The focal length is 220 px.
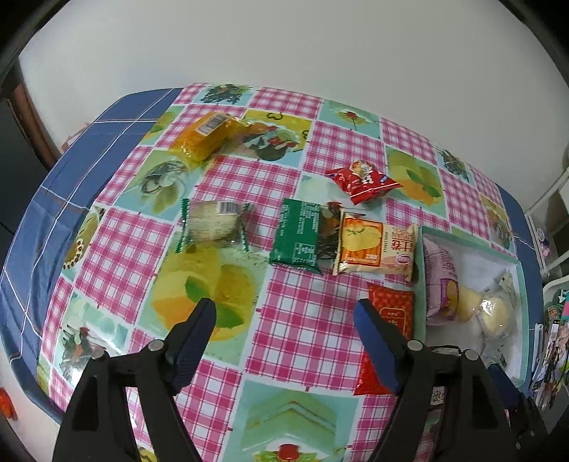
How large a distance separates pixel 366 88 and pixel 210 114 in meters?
0.287

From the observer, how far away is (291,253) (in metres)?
0.201

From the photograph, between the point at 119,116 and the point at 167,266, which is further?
the point at 119,116

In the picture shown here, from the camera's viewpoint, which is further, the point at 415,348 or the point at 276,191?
the point at 276,191

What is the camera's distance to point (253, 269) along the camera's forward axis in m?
0.216

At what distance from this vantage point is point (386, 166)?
293mm

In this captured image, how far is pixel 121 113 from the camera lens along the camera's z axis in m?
0.349

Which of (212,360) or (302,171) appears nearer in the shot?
(212,360)

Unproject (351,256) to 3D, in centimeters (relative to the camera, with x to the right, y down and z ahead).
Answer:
(6.6, 1.2, 20.5)

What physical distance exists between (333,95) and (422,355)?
0.436 metres

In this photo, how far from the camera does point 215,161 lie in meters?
0.277

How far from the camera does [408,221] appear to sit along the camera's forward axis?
0.262 m

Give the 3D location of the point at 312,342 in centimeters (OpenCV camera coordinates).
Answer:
(2.7, 9.2, 18.9)

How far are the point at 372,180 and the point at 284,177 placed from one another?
0.109 metres

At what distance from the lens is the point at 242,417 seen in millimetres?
148

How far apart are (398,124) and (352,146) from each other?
16.0cm

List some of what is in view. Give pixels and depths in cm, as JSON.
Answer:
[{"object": "white-and-green pack", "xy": [213, 225], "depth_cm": 21.0}, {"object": "red chips bag", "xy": [362, 181], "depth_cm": 23.3}, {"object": "yellow pack", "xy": [202, 137], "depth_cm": 24.3}, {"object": "green pack", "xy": [301, 238], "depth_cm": 20.7}, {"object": "orange pack", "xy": [376, 248], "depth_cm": 20.3}, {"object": "checked tablecloth", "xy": [302, 330], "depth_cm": 19.3}]

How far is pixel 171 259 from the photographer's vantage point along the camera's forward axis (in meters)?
0.212
